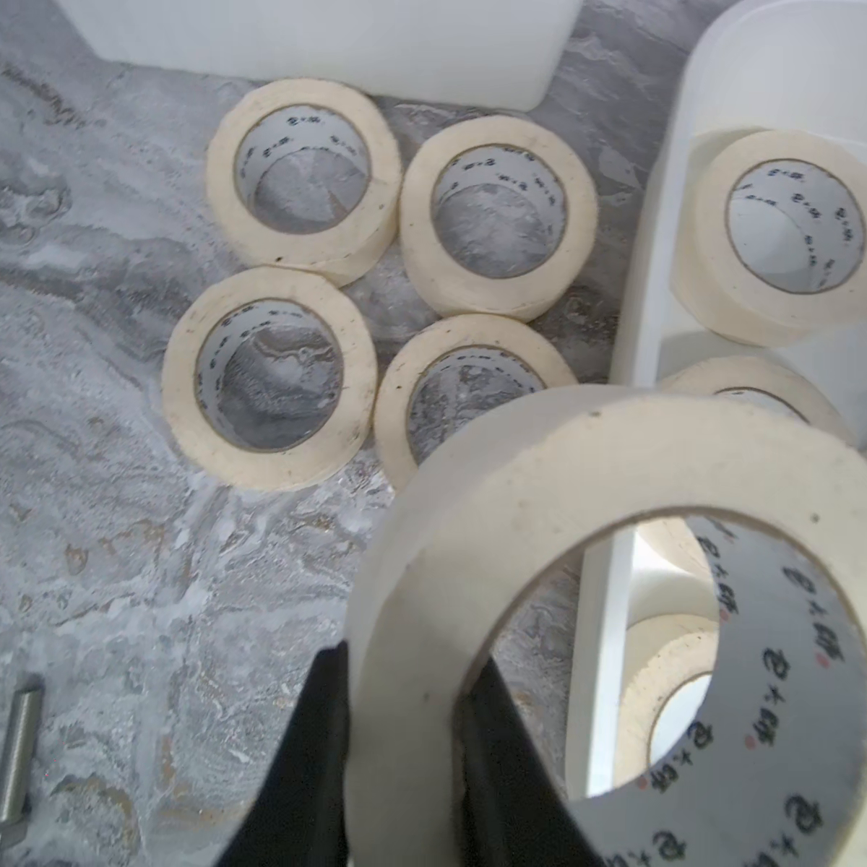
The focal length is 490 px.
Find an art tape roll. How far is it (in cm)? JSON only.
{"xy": [502, 152], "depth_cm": 29.2}
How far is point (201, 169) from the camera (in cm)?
32.3
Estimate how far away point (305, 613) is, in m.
0.273
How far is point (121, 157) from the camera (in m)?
0.323
